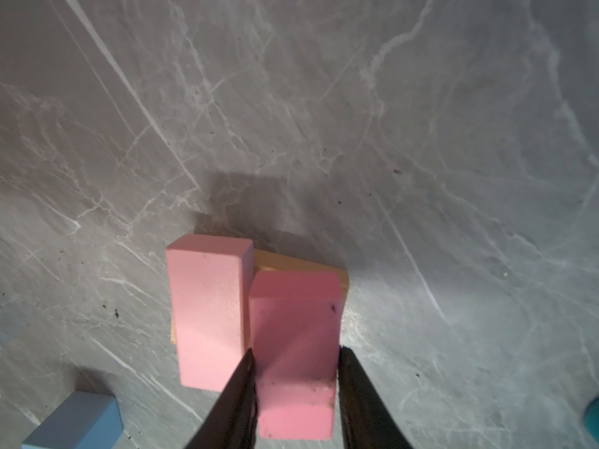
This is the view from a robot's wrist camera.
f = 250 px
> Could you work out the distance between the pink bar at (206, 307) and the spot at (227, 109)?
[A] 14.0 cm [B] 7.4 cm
B
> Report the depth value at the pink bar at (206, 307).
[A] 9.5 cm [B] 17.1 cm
A
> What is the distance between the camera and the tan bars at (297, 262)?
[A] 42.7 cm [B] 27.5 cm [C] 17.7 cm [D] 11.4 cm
D
